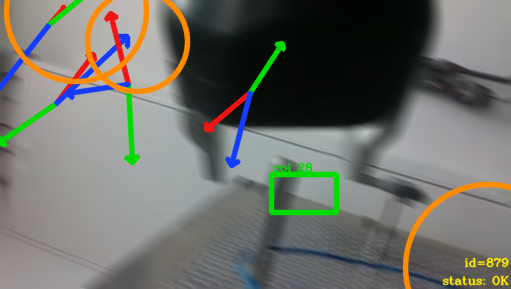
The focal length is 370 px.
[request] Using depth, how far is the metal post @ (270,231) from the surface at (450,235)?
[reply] 1.04 metres
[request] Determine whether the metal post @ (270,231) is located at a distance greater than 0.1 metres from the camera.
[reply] Yes
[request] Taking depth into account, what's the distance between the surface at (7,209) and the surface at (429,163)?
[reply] 1.62 metres
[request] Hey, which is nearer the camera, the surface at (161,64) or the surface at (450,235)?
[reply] The surface at (450,235)
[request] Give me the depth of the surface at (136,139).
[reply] 1.26 metres
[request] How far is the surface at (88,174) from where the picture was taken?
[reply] 1.34 metres
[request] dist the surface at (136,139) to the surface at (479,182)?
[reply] 1.16 metres
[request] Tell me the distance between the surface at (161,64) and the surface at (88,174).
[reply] 0.51 metres
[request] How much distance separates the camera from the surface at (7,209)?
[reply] 1.46 metres
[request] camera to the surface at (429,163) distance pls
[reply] 1.29 metres
